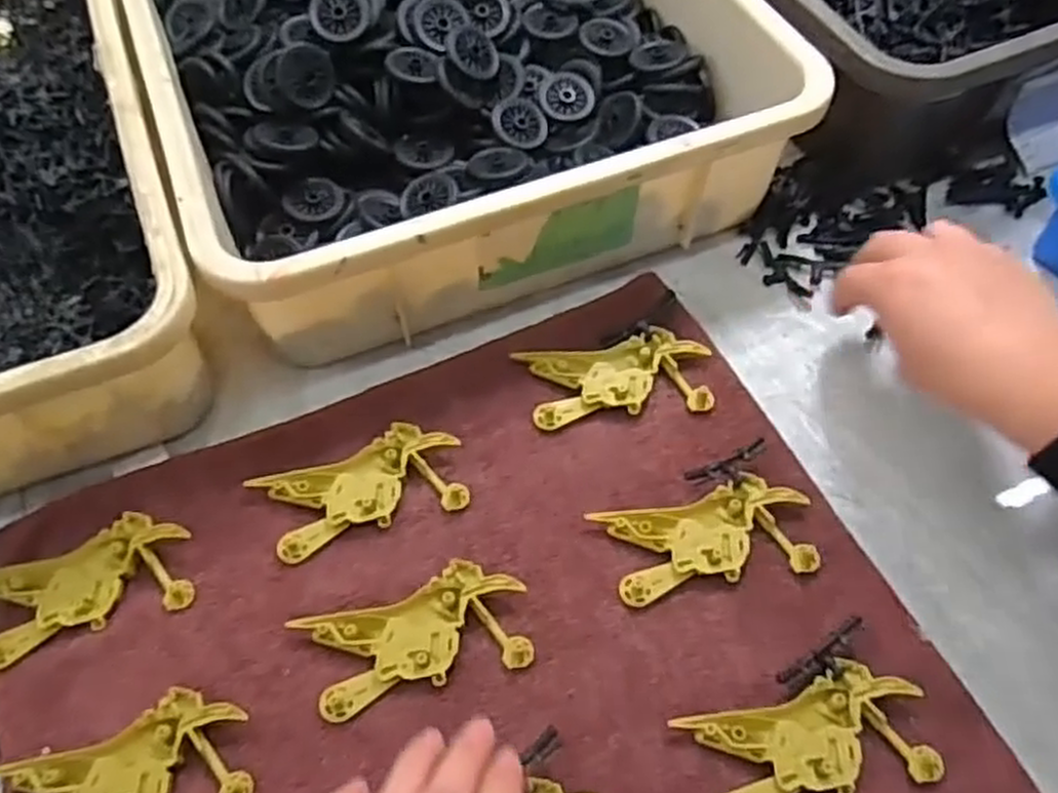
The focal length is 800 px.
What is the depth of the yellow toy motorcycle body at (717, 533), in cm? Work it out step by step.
Edges: (610, 536), (807, 496)
Actual size ≈ 9.9 cm
Size in pixels = √((807 − 610)² + (536 − 496)²) = 201 px
Depth = focal length × actual size / size in pixels = 800 × 9.9 / 201 = 39.4 cm
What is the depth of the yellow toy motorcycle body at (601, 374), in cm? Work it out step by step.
Edges: (530, 374), (712, 351)
Actual size ≈ 10.2 cm
Size in pixels = √((712 − 530)² + (374 − 351)²) = 183 px
Depth = focal length × actual size / size in pixels = 800 × 10.2 / 183 = 44.6 cm
